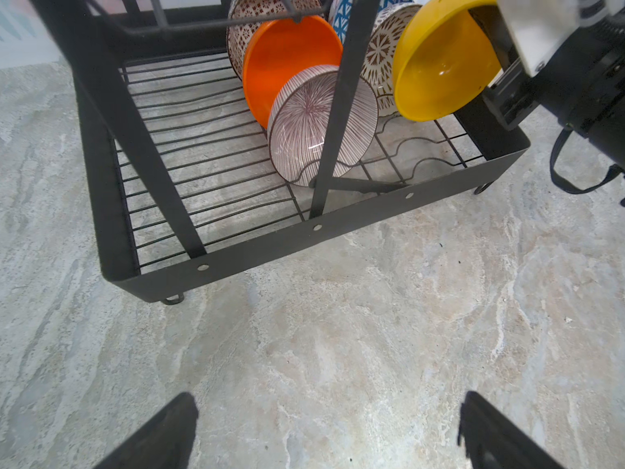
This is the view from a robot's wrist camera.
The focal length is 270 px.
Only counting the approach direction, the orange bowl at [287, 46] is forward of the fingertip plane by 26.9 centimeters.
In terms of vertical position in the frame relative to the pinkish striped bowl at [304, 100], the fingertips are further down.
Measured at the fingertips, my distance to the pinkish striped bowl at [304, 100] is 26.4 centimeters.
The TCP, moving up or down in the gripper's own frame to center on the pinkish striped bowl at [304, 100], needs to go 9.0 centimeters up.
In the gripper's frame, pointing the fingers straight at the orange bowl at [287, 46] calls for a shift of 3.7 centimeters left and 13.5 centimeters up.
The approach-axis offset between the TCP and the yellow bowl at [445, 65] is 26.1 centimeters.
